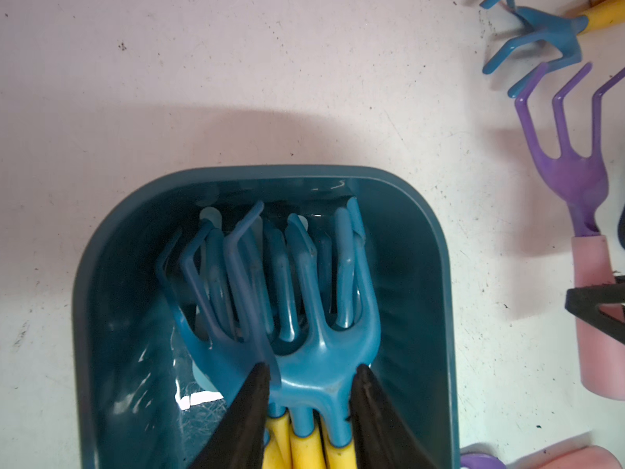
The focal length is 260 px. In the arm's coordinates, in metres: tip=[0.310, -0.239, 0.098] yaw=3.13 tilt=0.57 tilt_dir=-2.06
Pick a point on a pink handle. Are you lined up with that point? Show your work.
Pink handle: at (603, 354)
Going straight down, the gripper lands at: (286, 338)
Gap right in the picture ≈ 0.222 m
Gap up in the picture ≈ -0.028 m
Picture right, in the arm's axes = (cos(yaw), sin(yaw)) = (cos(3.13), sin(3.13)) = (-1.000, 0.012)
Picture up, in the arm's axes = (-sin(yaw), cos(yaw)) = (-0.012, -1.000)
Move = gap right * picture right + gap up * picture up = 0.222 * (-1.000, 0.012) + (-0.028) * (-0.012, -1.000) = (-0.222, 0.031) m
Target = tip + move = (0.310, -0.239) + (-0.222, 0.031) = (0.088, -0.208) m
Length of the move = sqrt((-0.222)^2 + 0.031^2) = 0.224 m
Lined up (within 0.02 m)? 0.224 >= 0.02, so no
